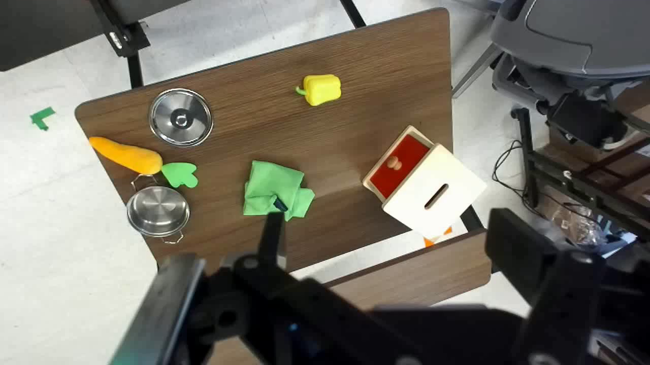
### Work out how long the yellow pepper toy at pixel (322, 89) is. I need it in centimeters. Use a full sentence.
Tip to tip, the yellow pepper toy at pixel (322, 89) measures about 7.3 cm.

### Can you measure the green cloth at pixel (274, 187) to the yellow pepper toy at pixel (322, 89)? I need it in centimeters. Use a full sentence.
The distance separating the green cloth at pixel (274, 187) and the yellow pepper toy at pixel (322, 89) is roughly 18.4 cm.

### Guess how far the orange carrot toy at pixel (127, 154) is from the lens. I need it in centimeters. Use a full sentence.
Along the camera's viewing axis, the orange carrot toy at pixel (127, 154) is 57.3 cm out.

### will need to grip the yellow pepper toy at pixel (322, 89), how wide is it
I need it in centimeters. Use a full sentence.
The physical width of the yellow pepper toy at pixel (322, 89) comes out to 4.7 cm.

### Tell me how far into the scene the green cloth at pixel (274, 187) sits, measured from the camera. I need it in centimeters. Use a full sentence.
The camera sees the green cloth at pixel (274, 187) at a depth of 64.4 cm.

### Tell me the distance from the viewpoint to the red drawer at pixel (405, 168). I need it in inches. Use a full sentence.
The range from the camera to the red drawer at pixel (405, 168) is 26.1 in.

